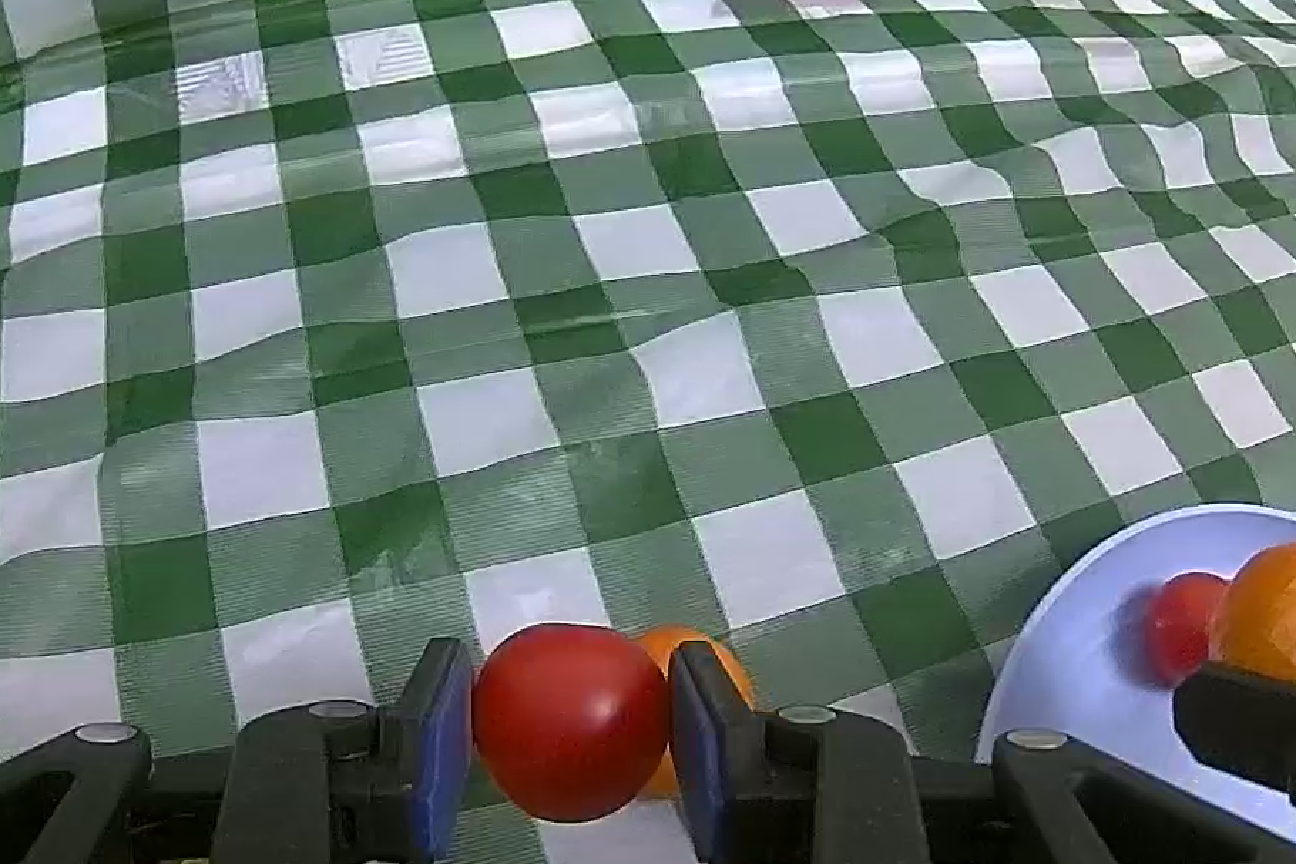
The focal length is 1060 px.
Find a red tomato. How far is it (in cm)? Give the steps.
Position in the image: (570, 708)
Edge pixels: (571, 625), (571, 820)
Apparent size = 820 - 625 = 195 px
Physical size ~ 2.8 cm
Distance from the camera = focal length * physical size / apparent size = 1060 * 2.8 / 195 = 15.2 cm
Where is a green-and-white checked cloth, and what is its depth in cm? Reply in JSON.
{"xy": [348, 60], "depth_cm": 38.2}
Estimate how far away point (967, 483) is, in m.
0.288
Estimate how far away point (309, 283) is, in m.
0.315
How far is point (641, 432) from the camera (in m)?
0.290
